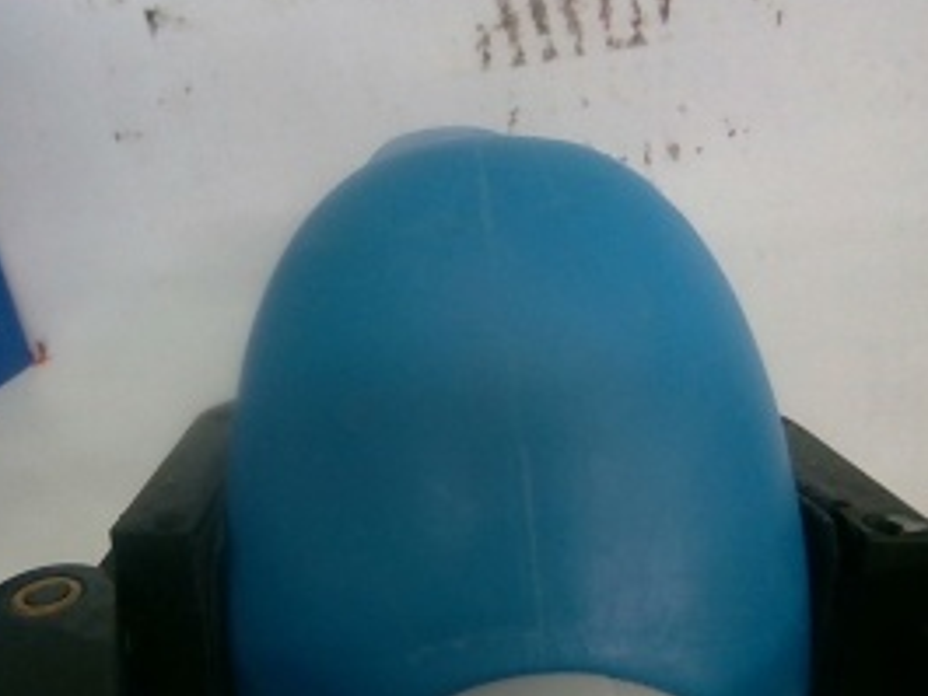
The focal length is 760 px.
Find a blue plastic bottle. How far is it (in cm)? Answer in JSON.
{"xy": [516, 449], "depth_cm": 6.9}
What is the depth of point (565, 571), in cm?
6.6
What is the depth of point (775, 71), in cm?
28.1
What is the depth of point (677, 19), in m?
0.273
